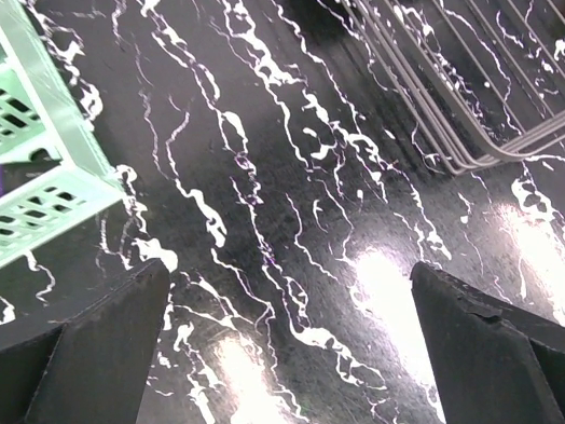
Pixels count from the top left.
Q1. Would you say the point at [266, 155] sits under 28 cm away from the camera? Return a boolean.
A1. false

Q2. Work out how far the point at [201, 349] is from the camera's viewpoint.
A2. 33 cm

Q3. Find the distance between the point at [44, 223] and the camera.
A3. 32 cm

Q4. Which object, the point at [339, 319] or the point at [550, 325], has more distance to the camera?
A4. the point at [339, 319]

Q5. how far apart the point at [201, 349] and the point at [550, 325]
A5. 28 cm

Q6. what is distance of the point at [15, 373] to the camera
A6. 7 cm

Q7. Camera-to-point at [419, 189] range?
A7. 35 cm

